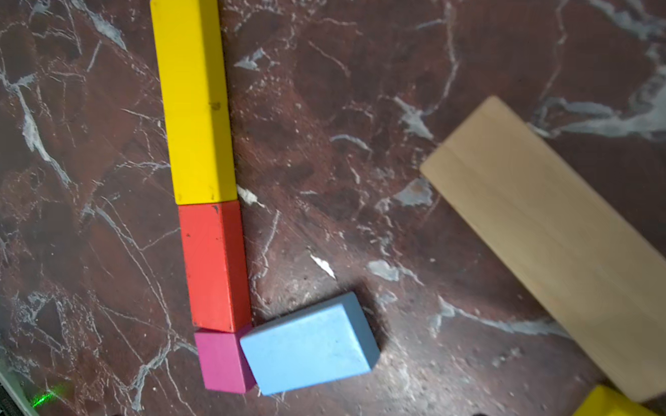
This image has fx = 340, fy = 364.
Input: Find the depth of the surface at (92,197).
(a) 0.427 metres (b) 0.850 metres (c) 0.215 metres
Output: (c)
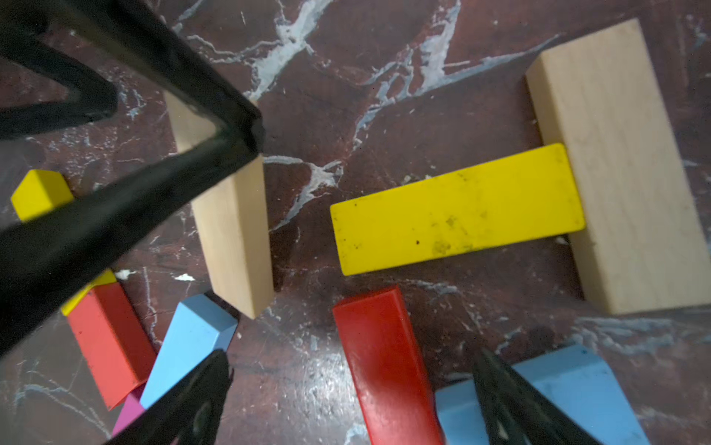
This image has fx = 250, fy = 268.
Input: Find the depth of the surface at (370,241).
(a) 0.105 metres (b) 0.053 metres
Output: (a)
